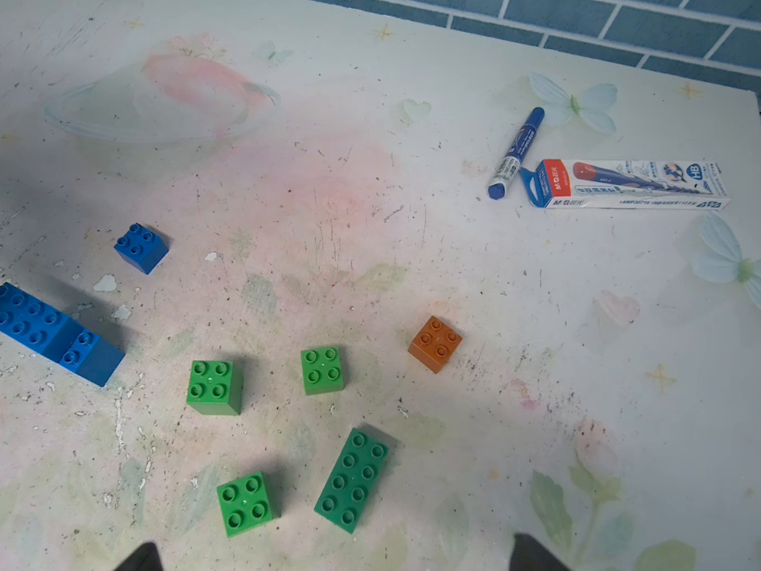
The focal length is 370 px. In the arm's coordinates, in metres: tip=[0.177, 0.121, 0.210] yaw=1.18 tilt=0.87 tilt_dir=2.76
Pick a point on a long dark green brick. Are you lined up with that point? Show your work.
Long dark green brick: at (353, 481)
Where the gripper would land, going straight down: (333, 525)
Offset right in the picture ≈ 0.015 m
Offset up in the picture ≈ 0.028 m
Picture right, in the arm's axes = (cos(yaw), sin(yaw)) = (cos(1.18), sin(1.18)) = (0.381, 0.925)
Picture up, in the arm's axes = (-sin(yaw), cos(yaw)) = (-0.925, 0.381)
Move = offset right × picture right + offset up × picture up = 0.015 × (0.381, 0.925) + 0.028 × (-0.925, 0.381) = (-0.020, 0.025) m
Target = tip + move = (0.177, 0.121) + (-0.020, 0.025) = (0.157, 0.146) m
Distance to move = √((-0.020)² + 0.025²) = 0.032 m
Lined up (within 0.02 m)? 0.032 ≥ 0.02, so no
